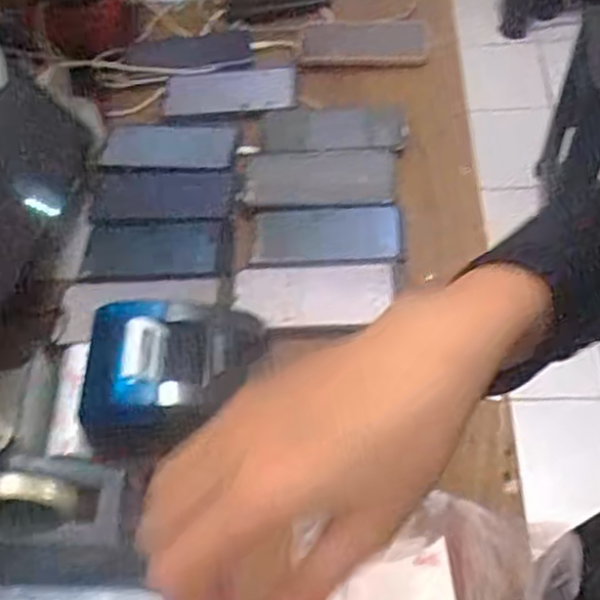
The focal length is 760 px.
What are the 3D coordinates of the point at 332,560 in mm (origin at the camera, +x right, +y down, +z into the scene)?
(11, 89, 261)

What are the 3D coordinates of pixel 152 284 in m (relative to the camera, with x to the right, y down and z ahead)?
(-0.158, -0.017, 0.817)

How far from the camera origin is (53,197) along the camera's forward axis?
888 mm

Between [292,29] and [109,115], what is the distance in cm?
30.4

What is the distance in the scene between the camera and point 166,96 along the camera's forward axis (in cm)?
102.1

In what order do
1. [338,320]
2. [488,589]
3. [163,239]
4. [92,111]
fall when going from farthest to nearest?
[92,111] → [163,239] → [338,320] → [488,589]

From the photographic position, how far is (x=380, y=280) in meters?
0.79

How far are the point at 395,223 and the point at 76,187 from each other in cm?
38.6

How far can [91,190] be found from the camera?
0.92m

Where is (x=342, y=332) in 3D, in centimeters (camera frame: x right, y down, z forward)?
(4.2, 3.2, 75.4)

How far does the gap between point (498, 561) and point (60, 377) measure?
17.06 inches

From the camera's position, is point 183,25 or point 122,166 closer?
point 122,166

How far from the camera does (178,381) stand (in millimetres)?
650

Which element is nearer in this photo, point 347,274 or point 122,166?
point 347,274

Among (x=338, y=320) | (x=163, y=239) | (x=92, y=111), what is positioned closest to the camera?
(x=338, y=320)

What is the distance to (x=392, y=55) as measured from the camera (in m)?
1.03

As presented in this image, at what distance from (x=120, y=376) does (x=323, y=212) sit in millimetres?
321

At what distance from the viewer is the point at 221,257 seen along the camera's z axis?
82.5cm

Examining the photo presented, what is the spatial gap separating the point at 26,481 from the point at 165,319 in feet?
0.61

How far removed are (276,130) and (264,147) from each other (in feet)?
0.10

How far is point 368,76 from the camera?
1.01 m

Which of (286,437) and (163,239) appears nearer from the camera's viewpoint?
(286,437)

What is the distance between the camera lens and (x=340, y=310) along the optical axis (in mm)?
766
